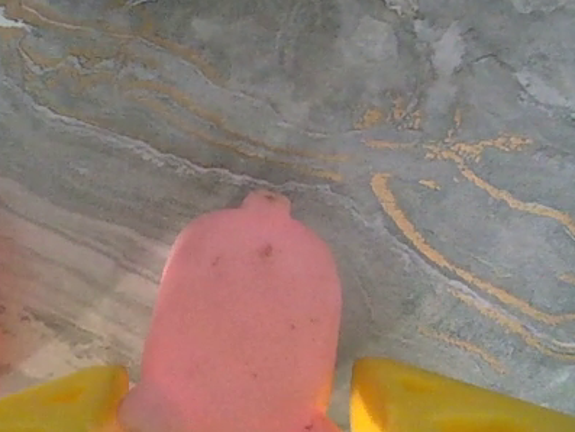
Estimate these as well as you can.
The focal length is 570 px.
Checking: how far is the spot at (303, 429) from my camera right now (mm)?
84 millimeters.

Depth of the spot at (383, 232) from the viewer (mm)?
108 millimeters.

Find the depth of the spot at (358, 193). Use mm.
107 millimeters.

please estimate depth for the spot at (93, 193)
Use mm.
103 millimeters.

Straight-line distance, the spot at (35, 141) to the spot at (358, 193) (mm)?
61 millimeters.

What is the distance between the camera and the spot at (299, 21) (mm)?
104 millimeters.

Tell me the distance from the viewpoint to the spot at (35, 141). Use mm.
101 millimeters.

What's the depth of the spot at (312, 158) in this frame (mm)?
106 millimeters.

